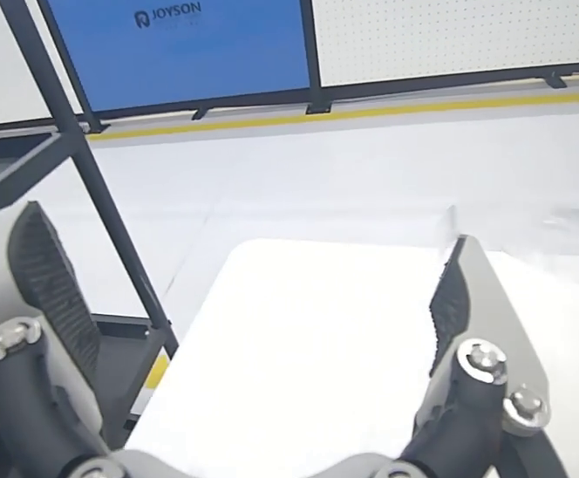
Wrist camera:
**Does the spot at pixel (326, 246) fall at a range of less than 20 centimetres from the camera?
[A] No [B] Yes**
[A]

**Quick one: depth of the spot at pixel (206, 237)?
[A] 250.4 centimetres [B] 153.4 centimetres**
[B]

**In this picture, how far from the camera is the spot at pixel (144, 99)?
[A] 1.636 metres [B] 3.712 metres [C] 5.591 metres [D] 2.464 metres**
[D]

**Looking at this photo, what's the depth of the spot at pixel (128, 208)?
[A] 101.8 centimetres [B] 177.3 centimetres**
[B]

